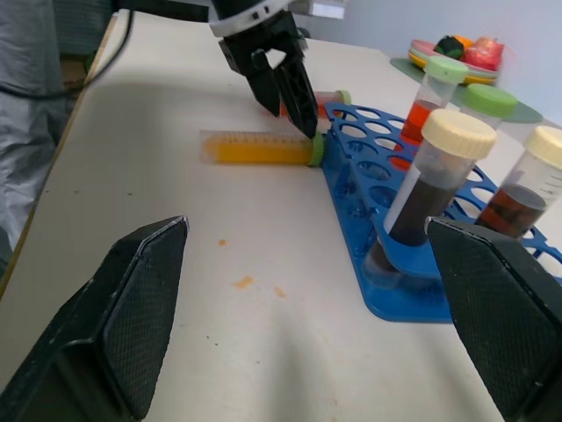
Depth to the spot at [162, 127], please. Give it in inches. 13.6
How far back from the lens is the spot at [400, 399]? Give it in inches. 6.8
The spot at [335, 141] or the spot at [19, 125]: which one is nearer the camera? spot at [335, 141]
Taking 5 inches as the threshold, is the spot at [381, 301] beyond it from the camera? yes
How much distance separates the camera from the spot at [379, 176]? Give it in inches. 10.6
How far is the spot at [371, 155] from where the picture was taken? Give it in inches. 11.4
